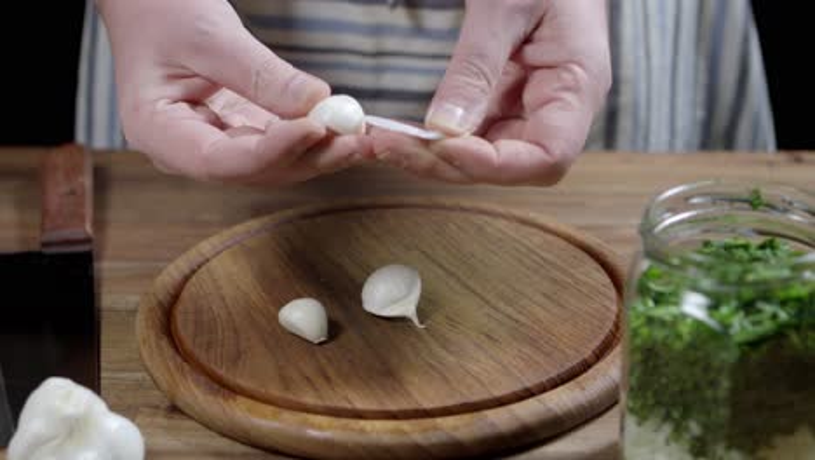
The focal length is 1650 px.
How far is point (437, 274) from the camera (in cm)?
69.1
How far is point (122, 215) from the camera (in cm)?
77.0
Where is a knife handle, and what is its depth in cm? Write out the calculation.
Pixel: (67, 199)
Opposite edges: (65, 251), (67, 145)
Span in pixels = sqrt((67 - 65)^2 + (251 - 145)^2) = 106 px
True span ≈ 4.7 cm
Distance from the camera = focal length * true span / span in pixels = 1650 * 4.7 / 106 = 73.2 cm
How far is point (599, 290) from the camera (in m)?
0.675
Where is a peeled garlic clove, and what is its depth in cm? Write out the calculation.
Pixel: (392, 293)
Opposite edges: (363, 288), (418, 297)
Span in pixels = sqrt((418 - 363)^2 + (297 - 288)^2) = 56 px
True span ≈ 2.2 cm
Distance from the camera = focal length * true span / span in pixels = 1650 * 2.2 / 56 = 64.8 cm
